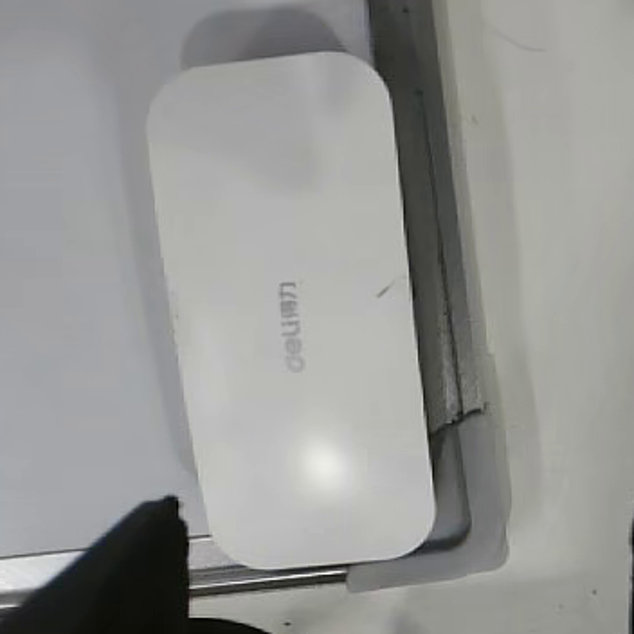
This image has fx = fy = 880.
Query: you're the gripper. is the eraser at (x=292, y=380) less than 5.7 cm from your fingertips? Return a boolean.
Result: False
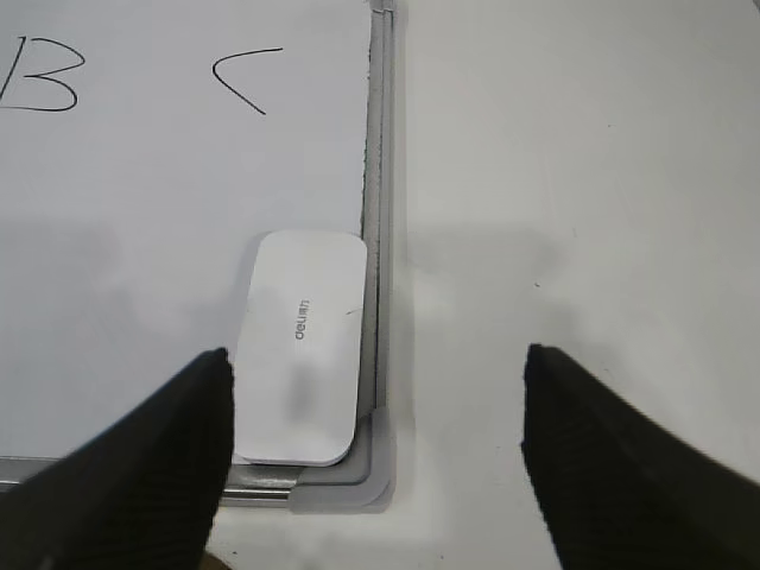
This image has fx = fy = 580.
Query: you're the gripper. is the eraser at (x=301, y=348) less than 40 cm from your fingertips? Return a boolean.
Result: True
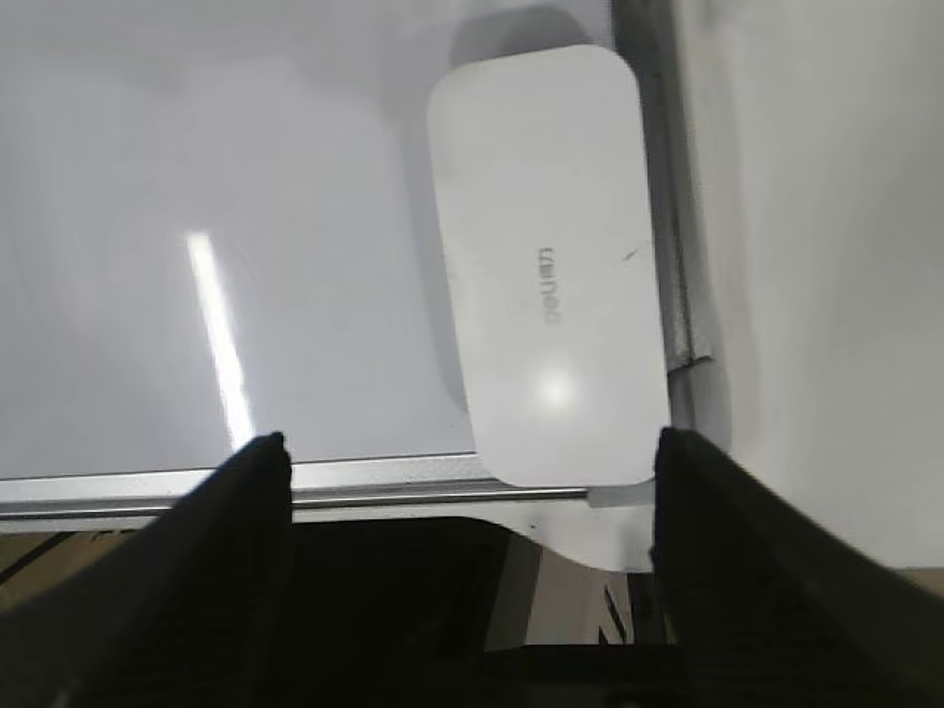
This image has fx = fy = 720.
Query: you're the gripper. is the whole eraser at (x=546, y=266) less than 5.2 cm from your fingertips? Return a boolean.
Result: False
